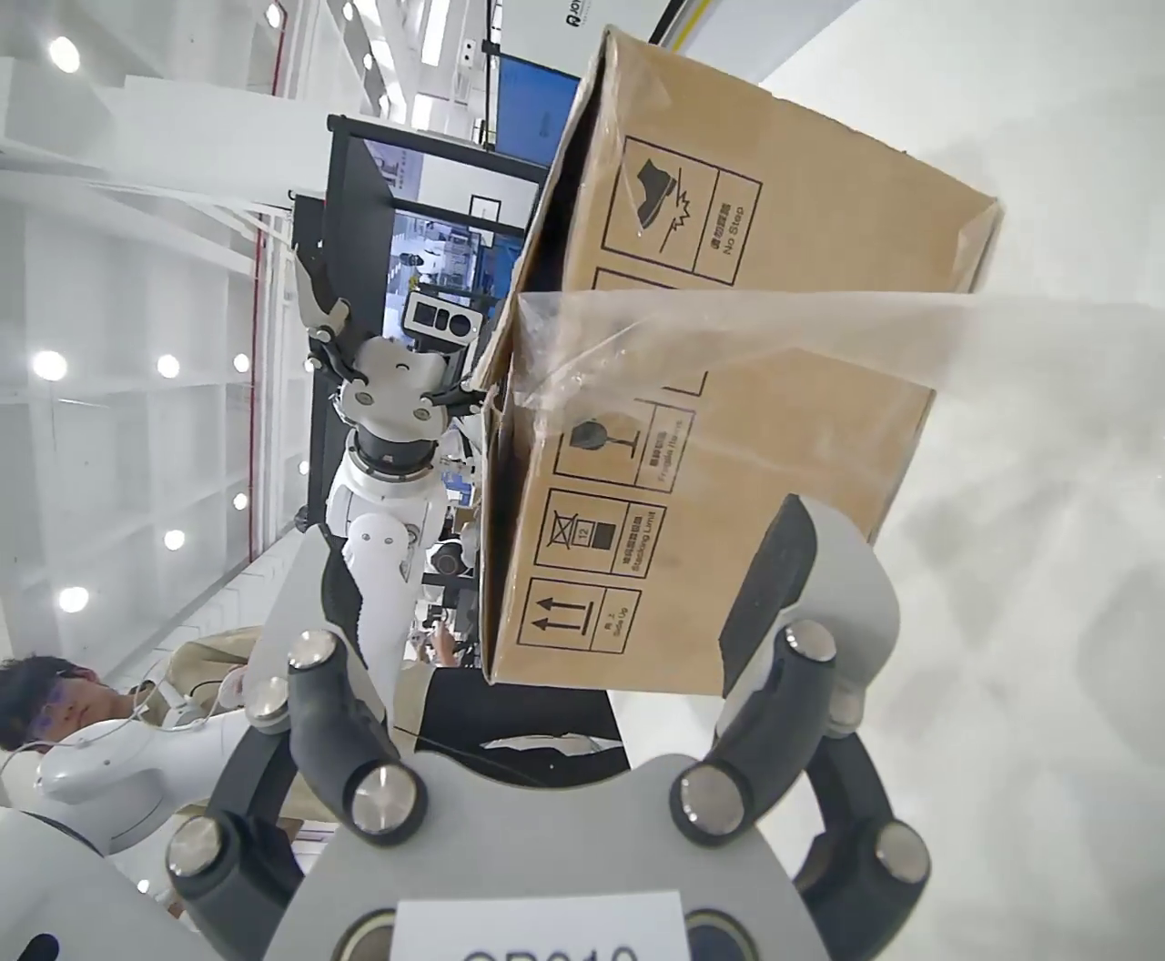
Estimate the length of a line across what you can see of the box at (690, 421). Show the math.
Physical size ≈ 23.1 cm
Opposite edges: (592, 686), (806, 109)
Size in the image = √((806 - 592)² + (686 - 109)²) = 615 px
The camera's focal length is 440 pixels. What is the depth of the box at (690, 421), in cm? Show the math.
Depth = focal length · physical size / size in the image = 440 · 23.1 / 615 = 16.5 cm
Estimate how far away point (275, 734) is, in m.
0.073
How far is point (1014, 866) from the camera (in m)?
0.118
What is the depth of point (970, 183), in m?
0.155
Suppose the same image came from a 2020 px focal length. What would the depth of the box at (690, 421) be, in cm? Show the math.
Depth = focal length · physical size / size in the image = 2020 · 23.1 / 615 = 75.9 cm
